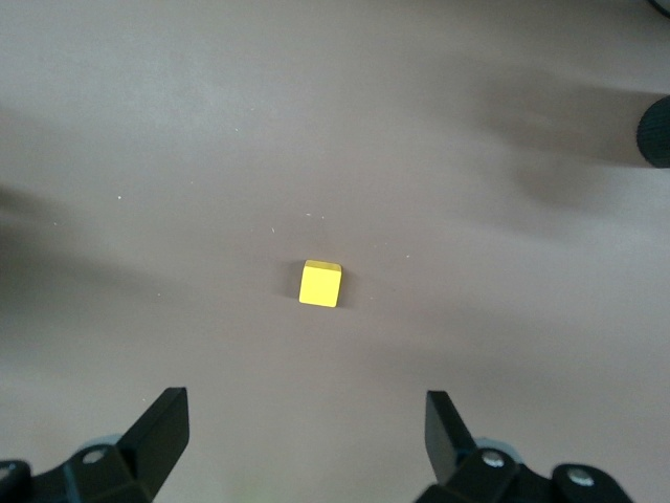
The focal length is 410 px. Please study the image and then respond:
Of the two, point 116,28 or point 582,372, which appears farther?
point 582,372

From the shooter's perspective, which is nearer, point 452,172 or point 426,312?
point 452,172

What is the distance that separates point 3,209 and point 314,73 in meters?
0.475

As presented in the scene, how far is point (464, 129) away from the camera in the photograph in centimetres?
53.9

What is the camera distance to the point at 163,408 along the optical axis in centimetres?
13.1

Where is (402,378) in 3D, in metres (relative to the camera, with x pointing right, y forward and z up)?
(0.097, 0.604, -0.187)

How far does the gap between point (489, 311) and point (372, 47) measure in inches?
15.62

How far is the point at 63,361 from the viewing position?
0.606 metres

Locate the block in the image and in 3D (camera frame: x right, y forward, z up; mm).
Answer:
(320, 283), at (-22, 530, -39)

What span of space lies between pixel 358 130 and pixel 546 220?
0.289 meters

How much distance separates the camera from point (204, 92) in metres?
0.535

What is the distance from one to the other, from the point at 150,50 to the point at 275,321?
40.2 centimetres

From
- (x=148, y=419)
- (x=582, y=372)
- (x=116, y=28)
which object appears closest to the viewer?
(x=148, y=419)

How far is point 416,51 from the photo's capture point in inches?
20.59

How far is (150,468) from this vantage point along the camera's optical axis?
12.2 cm

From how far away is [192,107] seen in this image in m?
0.539

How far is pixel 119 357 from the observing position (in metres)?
0.604

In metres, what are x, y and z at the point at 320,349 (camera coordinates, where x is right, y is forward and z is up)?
(-0.025, 0.598, -0.142)
